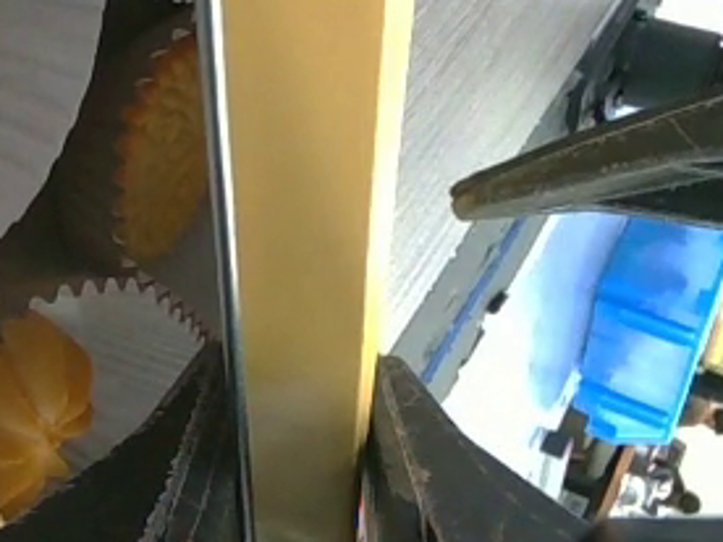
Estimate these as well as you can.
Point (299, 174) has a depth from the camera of 8 cm.
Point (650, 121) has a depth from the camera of 16 cm.
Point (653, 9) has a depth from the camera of 76 cm.
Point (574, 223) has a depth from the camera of 79 cm.
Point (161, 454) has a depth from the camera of 10 cm.
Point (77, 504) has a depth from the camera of 9 cm.
